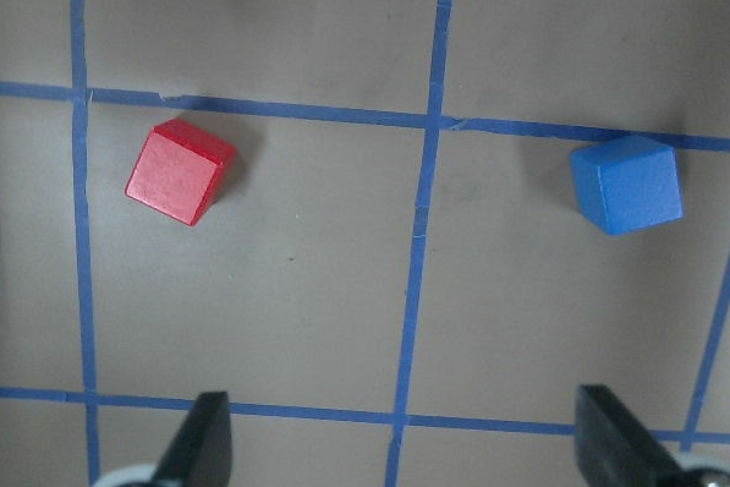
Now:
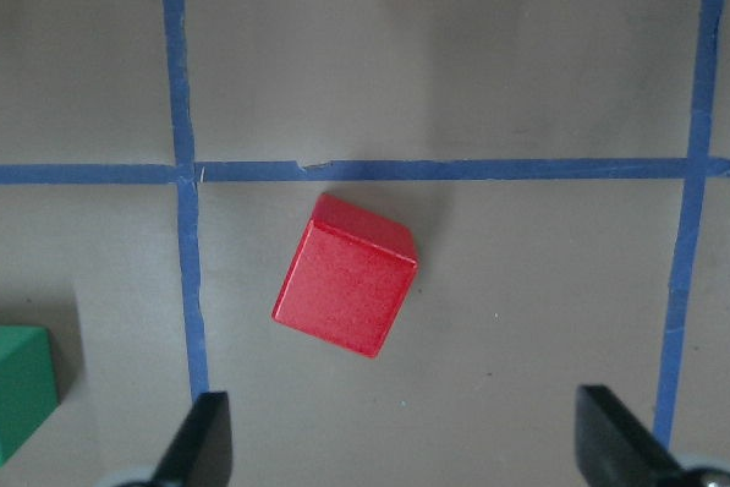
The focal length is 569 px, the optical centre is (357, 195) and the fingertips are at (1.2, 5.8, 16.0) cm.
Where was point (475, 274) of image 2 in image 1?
[282, 185]
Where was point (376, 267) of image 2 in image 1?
[194, 163]
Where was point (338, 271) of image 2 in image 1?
[168, 164]
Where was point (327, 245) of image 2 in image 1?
[162, 145]
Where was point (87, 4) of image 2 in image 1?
out of view
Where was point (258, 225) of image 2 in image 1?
[129, 137]
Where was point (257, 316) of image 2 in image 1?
[125, 202]
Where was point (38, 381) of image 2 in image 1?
out of view
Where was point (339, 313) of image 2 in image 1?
[169, 193]
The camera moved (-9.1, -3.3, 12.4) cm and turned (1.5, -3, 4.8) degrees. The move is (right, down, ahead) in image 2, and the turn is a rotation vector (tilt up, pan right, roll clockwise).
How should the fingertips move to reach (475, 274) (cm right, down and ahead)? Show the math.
Same point in image 1: (282, 185)
Lens distortion: small
With the camera's turn undone = (282, 185) rotated by (-1.5, 3, -4.8) degrees = (312, 205)
Disparity in x = 312 - 475 = -163 px
Pixels from centre = 312 - 357 = -45 px
Depth = (focal length · move right - pixels from centre · move ahead) / disparity = (569 · (-9.1) - (-45) · 12.4) / (-163) = (-5177.9 - (-558)) / (-163) = -4619.9 / (-163) = 28.3 cm
Right of the camera = (x - centre x) · depth / focal length = (475 - 357) · 28.3 / 569 = 5.9 cm
Down from the camera = (y - centre y) · depth / focal length = (274 - 195) · 28.3 / 569 = 3.9 cm
From the fingertips = (right, down, depth) - fingertips = (5.9, 3.9, 28.3) - (1.2, 5.8, 16.0) = (4.7, -1.9, 12.3) cm
Would closing now pinch that exact spot? no
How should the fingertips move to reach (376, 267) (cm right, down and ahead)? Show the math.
Same point in image 1: (194, 163)
Lens distortion: small
With the camera's turn undone = (194, 163) rotated by (-1.5, 3, -4.8) degrees = (224, 191)
Disparity in x = 224 - 376 = -152 px
Pixels from centre = 224 - 357 = -133 px
Depth = (focal length · move right - pixels from centre · move ahead) / disparity = (569 · (-9.1) - (-133) · 12.4) / (-152) = (-5177.9 - (-1649.2)) / (-152) = -3528.7 / (-152) = 23.2 cm
Right of the camera = (x - centre x) · depth / focal length = (376 - 357) · 23.2 / 569 = 0.8 cm
Down from the camera = (y - centre y) · depth / focal length = (267 - 195) · 23.2 / 569 = 2.9 cm
From the fingertips = (right, down, depth) - fingertips = (0.8, 2.9, 23.2) - (1.2, 5.8, 16.0) = (-0.4, -2.9, 7.2) cm
Would closing now pinch that exact spot? no
